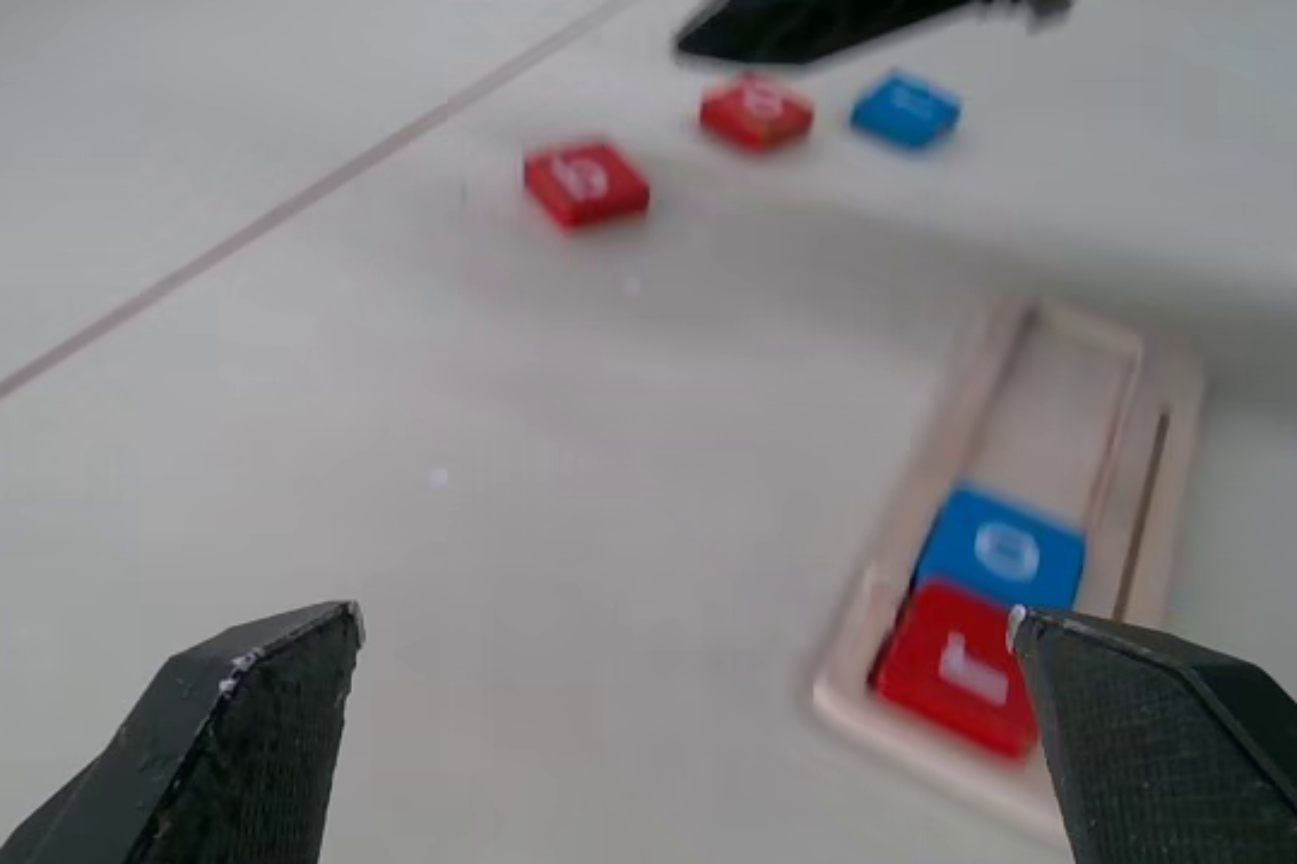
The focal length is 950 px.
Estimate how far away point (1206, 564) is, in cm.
22.3
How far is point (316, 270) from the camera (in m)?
0.26
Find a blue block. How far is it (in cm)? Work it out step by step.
Position in the image: (905, 109)
Edges: (865, 96), (952, 130)
Span in the image = √((952 − 865)² + (130 − 96)²) = 93 px
True span ≈ 3.4 cm
Depth = focal length × true span / span in the image = 950 × 3.4 / 93 = 34.7 cm
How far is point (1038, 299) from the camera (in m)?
0.28
